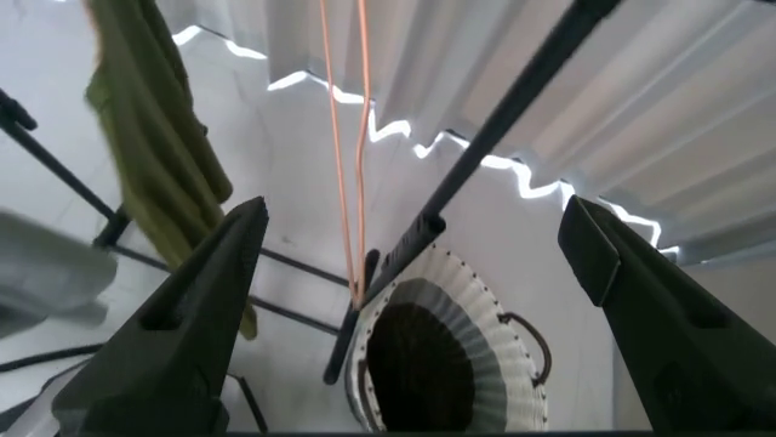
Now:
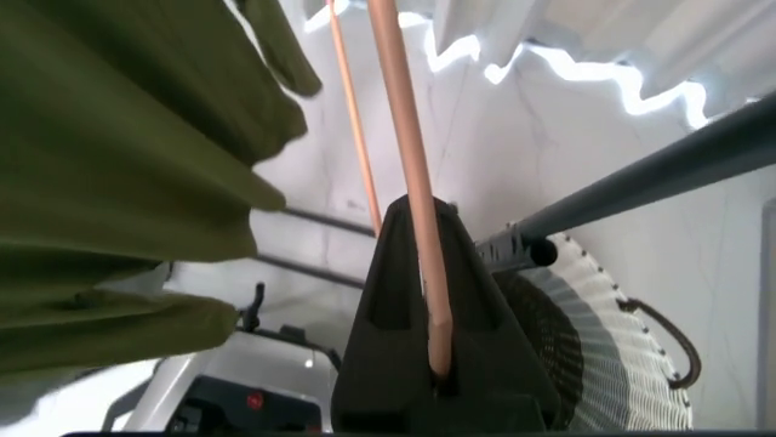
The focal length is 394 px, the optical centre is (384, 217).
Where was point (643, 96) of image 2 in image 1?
[531, 186]
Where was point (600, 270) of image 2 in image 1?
[486, 289]
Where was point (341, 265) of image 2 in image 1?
[268, 293]
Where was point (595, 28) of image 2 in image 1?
hidden
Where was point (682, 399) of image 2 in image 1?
[540, 394]
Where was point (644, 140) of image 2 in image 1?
[531, 219]
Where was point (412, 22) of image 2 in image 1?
[359, 101]
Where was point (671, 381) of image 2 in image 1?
[533, 380]
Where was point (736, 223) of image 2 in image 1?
hidden
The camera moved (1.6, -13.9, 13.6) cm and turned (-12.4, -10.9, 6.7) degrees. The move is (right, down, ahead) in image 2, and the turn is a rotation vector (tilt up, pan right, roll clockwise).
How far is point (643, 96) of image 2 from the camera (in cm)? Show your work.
Match in image 1: (531, 186)
Lens distortion: small
Corrected for the turn = (531, 186) rotated by (12.4, 10.9, -6.7) degrees = (623, 65)
Disparity in y = 65 - 96 = -31 px
Pixels from centre = 65 - 217 = -152 px
Depth = (focal length * move down - pixels from centre * move ahead) / disparity = (394 * (-13.9) - (-152) * 13.6) / (-31) = (-5476.6 - (-2067.2)) / (-31) = -3409.4 / (-31) = 110.0 cm
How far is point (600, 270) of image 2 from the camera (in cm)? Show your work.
Match in image 1: (486, 289)
Lens distortion: small
Corrected for the turn = (486, 289) rotated by (12.4, 10.9, -6.7) degrees = (573, 187)
Disparity in y = 187 - 270 = -83 px
Pixels from centre = 187 - 217 = -30 px
Depth = (focal length * move down - pixels from centre * move ahead) / disparity = (394 * (-13.9) - (-30) * 13.6) / (-83) = (-5476.6 - (-408)) / (-83) = -5068.6 / (-83) = 61.1 cm
